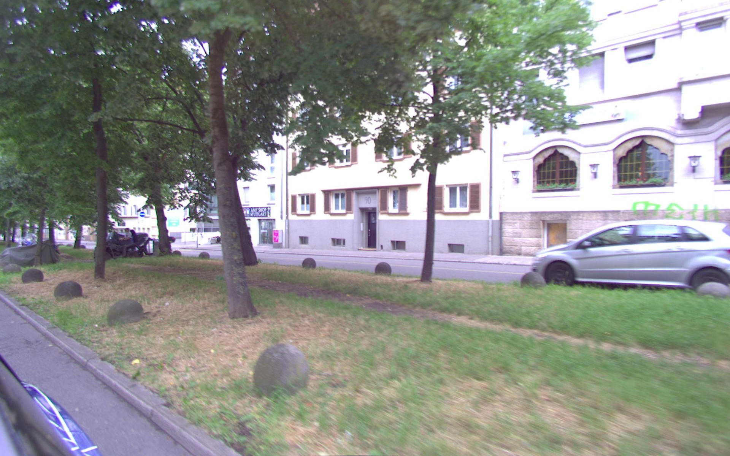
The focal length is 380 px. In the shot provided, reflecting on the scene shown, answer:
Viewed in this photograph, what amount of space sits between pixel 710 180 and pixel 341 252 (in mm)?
17260

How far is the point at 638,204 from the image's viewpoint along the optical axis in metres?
14.4

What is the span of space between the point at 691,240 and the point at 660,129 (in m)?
8.36

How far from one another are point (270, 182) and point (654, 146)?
2367cm

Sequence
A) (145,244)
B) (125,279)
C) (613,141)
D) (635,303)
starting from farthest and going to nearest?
1. (145,244)
2. (613,141)
3. (125,279)
4. (635,303)

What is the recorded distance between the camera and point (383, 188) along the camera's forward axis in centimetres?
2223

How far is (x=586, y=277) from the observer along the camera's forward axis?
9.19m

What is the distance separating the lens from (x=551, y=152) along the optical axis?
648 inches

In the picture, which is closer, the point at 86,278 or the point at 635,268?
the point at 635,268

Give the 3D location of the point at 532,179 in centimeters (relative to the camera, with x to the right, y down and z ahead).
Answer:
(771, -205, 1694)

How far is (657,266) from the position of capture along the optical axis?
8.07 metres

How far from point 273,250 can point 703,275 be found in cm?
2433

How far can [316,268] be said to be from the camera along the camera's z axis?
12702 mm

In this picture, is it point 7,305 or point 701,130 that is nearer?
point 7,305

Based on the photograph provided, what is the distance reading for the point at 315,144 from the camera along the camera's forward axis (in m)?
4.69

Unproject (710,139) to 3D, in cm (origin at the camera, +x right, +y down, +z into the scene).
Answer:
(1210, -292, 1305)

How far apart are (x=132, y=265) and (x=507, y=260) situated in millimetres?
14772

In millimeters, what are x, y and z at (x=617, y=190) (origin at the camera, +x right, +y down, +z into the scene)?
(10101, -1358, 14831)

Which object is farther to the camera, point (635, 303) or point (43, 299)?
point (43, 299)

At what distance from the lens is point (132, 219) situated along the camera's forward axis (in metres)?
48.9

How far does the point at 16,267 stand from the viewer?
1298 centimetres

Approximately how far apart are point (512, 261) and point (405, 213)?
276 inches

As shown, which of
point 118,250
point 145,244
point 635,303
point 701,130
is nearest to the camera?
point 635,303
